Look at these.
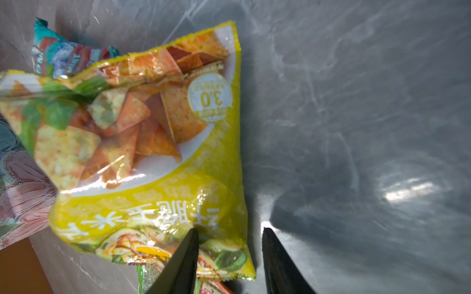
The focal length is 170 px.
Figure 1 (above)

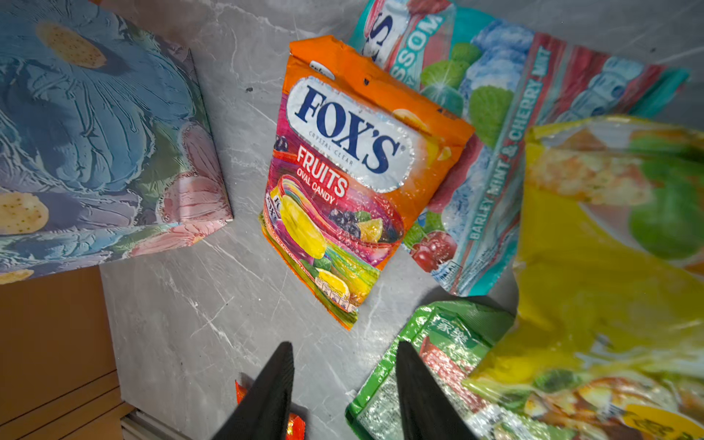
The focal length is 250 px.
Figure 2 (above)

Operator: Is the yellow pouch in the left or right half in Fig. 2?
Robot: Right.
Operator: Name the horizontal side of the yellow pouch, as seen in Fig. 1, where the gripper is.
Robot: Right.
